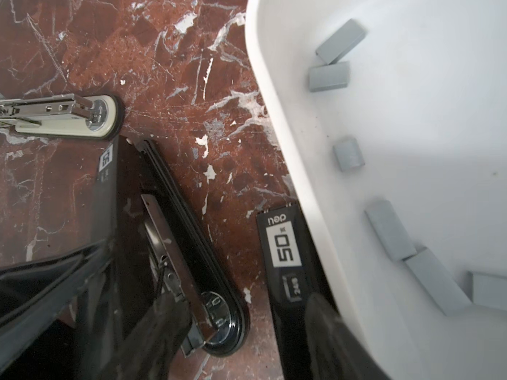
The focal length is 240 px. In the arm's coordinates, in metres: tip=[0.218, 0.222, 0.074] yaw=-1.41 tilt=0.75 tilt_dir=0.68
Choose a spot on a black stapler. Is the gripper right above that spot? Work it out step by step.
Black stapler: pixel (189, 224)
Going straight down, the gripper lands at: (277, 268)
Error right in the picture ≈ -0.062 m
Error up in the picture ≈ 0.024 m
Picture right, in the arm's axes = (cos(yaw), sin(yaw)) = (cos(-1.41), sin(-1.41)) = (0.160, -0.987)
Picture up, in the arm's axes = (-sin(yaw), cos(yaw)) = (0.987, 0.160)
Move = error right · picture right + error up · picture up = -0.062 · (0.160, -0.987) + 0.024 · (0.987, 0.160) = (0.014, 0.065) m
New position = tip + move = (0.218, 0.222) + (0.014, 0.065) = (0.232, 0.287) m
Length of the move = √(0.014² + 0.065²) = 0.066 m
Lined up (within 0.02 m)? 0.066 ≥ 0.02, so no
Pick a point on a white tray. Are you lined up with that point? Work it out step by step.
White tray: pixel (278, 104)
Going straight down, the gripper lands at: (277, 268)
Error right in the picture ≈ 0.020 m
Error up in the picture ≈ 0.073 m
Picture right, in the arm's axes = (cos(yaw), sin(yaw)) = (cos(-1.41), sin(-1.41)) = (0.160, -0.987)
Picture up, in the arm's axes = (-sin(yaw), cos(yaw)) = (0.987, 0.160)
Move = error right · picture right + error up · picture up = 0.020 · (0.160, -0.987) + 0.073 · (0.987, 0.160) = (0.075, -0.008) m
New position = tip + move = (0.218, 0.222) + (0.075, -0.008) = (0.293, 0.214) m
Length of the move = √(0.075² + (-0.008)²) = 0.075 m
Lined up (within 0.02 m)? 0.075 ≥ 0.02, so no
